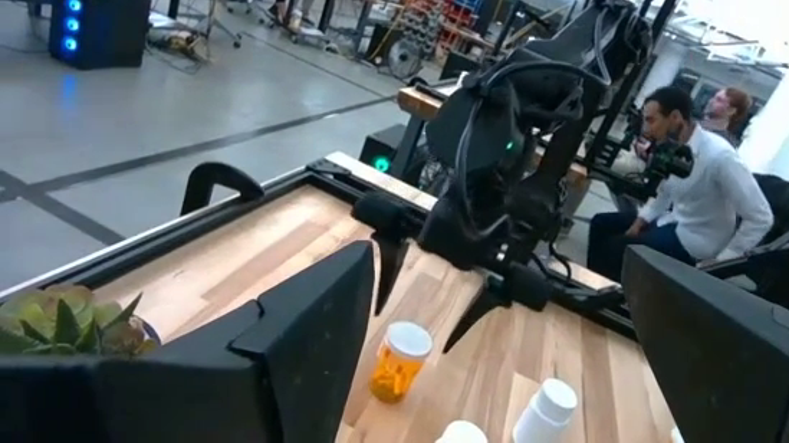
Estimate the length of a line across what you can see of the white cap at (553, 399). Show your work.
True span ≈ 3.4 cm
Endpoints: (539, 391), (572, 409)
Span in the image = √((572 - 539)² + (409 - 391)²) = 38 px
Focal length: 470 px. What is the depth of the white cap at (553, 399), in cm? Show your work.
Depth = focal length · true span / span in the image = 470 · 3.4 / 38 = 42.1 cm
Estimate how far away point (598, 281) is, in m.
0.86
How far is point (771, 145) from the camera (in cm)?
443.8
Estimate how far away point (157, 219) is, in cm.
187.9
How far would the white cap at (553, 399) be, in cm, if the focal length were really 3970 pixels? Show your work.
Depth = focal length · true span / span in the image = 3970 · 3.4 / 38 = 355.2 cm
